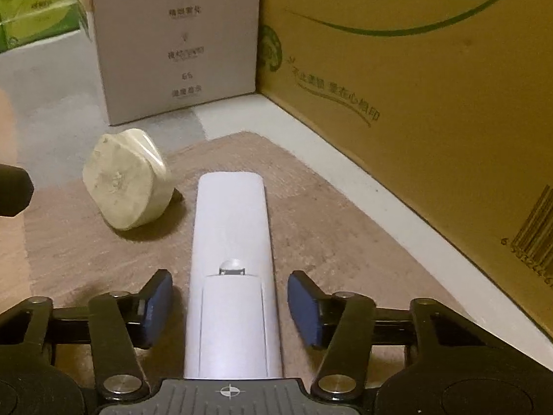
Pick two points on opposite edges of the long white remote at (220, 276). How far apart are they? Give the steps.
True size ≈ 3.7 cm
Edge pixels: (190, 276), (273, 276)
Size in the image = 273 - 190 = 83 px
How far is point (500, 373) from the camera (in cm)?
4.9
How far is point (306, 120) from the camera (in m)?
0.274
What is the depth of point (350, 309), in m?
0.087
